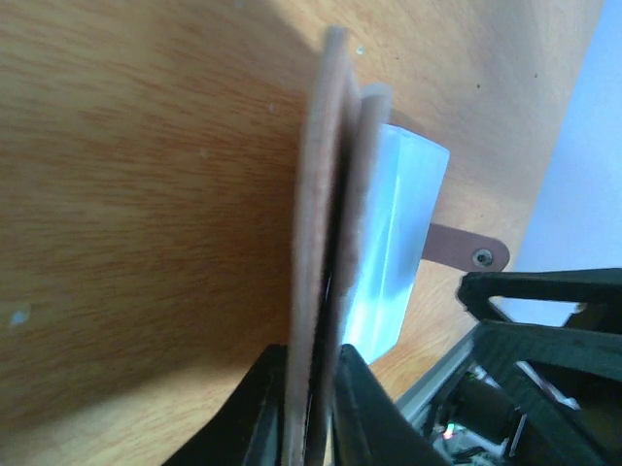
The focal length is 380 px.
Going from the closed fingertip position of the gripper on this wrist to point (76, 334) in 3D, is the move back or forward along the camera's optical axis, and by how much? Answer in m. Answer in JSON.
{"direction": "back", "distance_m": 0.020}

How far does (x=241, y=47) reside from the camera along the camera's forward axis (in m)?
0.086

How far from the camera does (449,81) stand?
0.188 m

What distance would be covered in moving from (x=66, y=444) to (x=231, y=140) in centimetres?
7.6

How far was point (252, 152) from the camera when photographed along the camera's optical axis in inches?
3.86

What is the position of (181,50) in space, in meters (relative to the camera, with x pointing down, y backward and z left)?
(-0.036, -0.075, 0.025)

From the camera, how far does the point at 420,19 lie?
14.8 cm

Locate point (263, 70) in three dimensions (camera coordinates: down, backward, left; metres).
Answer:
(-0.039, -0.093, 0.011)

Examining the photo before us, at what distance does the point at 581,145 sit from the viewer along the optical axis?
0.633m

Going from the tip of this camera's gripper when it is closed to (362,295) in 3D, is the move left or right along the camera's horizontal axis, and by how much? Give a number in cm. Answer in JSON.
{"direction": "right", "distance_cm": 2.0}

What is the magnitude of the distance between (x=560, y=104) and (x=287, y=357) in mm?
614

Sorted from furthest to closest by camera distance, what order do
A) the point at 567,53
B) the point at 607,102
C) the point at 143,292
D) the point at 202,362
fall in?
the point at 607,102, the point at 567,53, the point at 202,362, the point at 143,292

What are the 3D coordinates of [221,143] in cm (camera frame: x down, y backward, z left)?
(-2.0, -8.9, 2.0)

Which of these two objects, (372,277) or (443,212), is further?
(443,212)

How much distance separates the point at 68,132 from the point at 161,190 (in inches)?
0.83

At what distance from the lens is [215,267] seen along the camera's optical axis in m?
0.100

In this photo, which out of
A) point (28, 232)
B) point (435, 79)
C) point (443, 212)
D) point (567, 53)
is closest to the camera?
point (28, 232)

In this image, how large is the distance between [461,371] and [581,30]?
1.539ft

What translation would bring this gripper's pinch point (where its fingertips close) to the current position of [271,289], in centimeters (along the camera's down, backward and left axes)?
(-1.5, -2.7, 1.2)

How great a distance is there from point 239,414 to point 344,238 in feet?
0.167

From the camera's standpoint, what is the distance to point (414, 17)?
0.144 meters

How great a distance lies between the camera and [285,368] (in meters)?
0.084

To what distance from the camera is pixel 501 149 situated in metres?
0.320

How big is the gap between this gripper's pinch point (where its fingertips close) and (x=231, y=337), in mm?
29

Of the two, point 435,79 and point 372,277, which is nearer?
point 372,277

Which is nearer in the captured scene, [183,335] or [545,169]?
[183,335]
